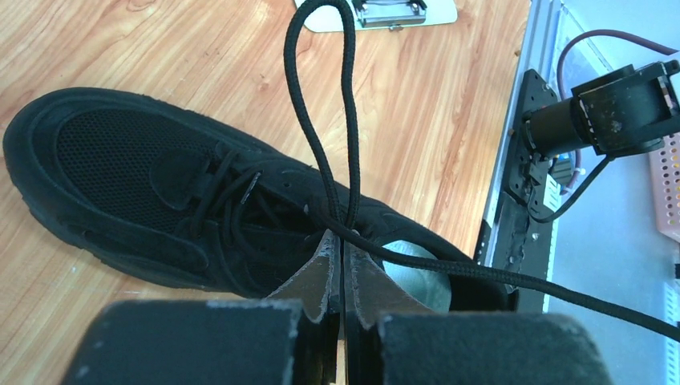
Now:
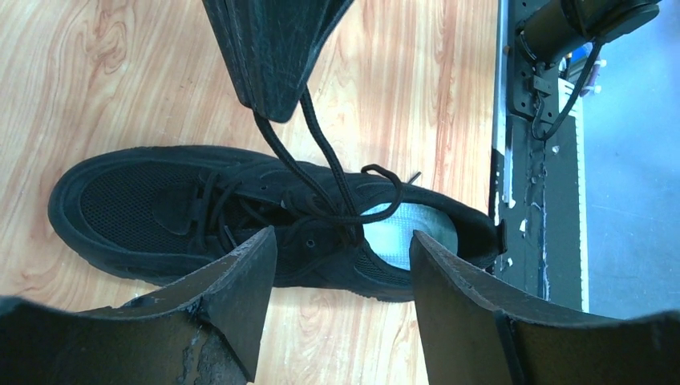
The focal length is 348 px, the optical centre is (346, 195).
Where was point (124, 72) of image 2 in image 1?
[149, 16]
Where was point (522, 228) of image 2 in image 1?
hidden
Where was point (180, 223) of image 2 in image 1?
[177, 195]
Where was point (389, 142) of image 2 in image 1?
[395, 182]
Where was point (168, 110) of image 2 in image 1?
[184, 72]
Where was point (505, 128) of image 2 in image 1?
[497, 203]
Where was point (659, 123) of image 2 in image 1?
[614, 239]
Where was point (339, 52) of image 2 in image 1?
[370, 80]
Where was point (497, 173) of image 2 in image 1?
[482, 244]
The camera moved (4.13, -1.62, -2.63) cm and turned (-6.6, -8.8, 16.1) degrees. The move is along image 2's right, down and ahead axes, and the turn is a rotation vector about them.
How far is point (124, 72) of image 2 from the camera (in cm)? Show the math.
Same point in image 1: (149, 16)
Lens distortion: small
With the camera's turn undone = (149, 16) rotated by (6.6, 8.8, -16.1) degrees = (160, 35)
Parallax in y = 35 − 72 = -37 px
Pixels from centre = 35 − 195 = -160 px
Depth = (focal length × move down − pixels from centre × move ahead) / parallax = (348 × (-1.62) − (-160) × (-2.63)) / (-37) = (-563.76 − 420.8) / (-37) = -984.56 / (-37) = 26.6 cm
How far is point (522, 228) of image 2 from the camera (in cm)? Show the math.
Same point in image 1: hidden, so can't triangulate
Depth ≈ 36.9 cm
